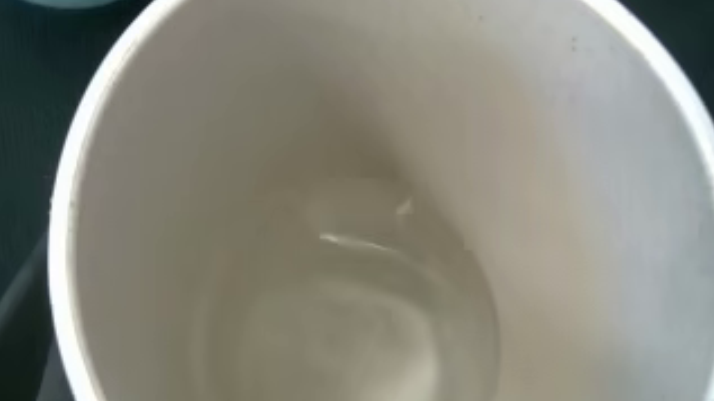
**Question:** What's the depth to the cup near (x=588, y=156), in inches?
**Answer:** 3.9

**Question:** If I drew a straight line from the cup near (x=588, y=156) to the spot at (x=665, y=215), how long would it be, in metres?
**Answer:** 0.014

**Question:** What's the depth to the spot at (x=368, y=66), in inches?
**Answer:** 4.2

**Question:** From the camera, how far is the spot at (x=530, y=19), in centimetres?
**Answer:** 9.2

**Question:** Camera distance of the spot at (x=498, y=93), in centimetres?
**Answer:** 10.5

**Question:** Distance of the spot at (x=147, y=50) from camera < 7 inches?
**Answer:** Yes.

